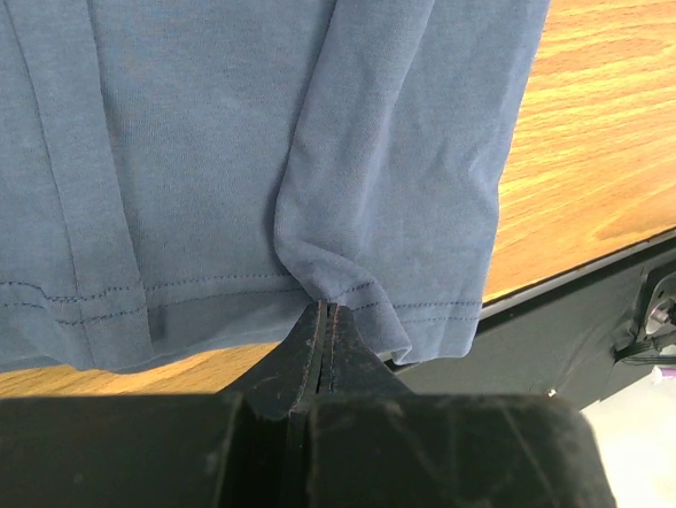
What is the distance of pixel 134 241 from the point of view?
5.38 inches

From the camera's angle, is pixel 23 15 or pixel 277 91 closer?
pixel 23 15

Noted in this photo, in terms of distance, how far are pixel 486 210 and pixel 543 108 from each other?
0.166 feet

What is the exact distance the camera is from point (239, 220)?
15.1 cm

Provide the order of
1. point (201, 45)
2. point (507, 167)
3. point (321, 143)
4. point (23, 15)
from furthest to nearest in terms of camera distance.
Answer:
point (507, 167) > point (321, 143) > point (201, 45) > point (23, 15)

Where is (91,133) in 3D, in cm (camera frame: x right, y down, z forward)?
(-6.5, -3.1, 11.8)

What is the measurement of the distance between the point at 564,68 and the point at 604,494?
0.641ft

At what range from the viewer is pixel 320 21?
135mm

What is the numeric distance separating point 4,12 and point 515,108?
0.527 feet

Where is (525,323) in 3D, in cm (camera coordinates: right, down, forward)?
(10.7, 4.0, 25.2)

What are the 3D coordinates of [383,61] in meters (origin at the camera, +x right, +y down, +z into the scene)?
(0.014, -0.059, 0.139)

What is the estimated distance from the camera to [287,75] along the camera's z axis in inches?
5.45

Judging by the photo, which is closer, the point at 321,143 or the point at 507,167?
the point at 321,143

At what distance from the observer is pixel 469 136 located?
16.9 centimetres

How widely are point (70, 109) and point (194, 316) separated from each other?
7.3 cm

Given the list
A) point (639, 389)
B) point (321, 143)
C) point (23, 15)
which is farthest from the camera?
point (639, 389)

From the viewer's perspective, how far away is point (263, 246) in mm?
158

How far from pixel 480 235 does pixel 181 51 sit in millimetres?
130

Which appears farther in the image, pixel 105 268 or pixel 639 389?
pixel 639 389

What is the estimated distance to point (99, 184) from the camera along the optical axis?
0.407 feet

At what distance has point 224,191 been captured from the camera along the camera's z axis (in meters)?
0.14

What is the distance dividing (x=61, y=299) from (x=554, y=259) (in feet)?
0.74

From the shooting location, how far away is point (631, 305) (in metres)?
0.31
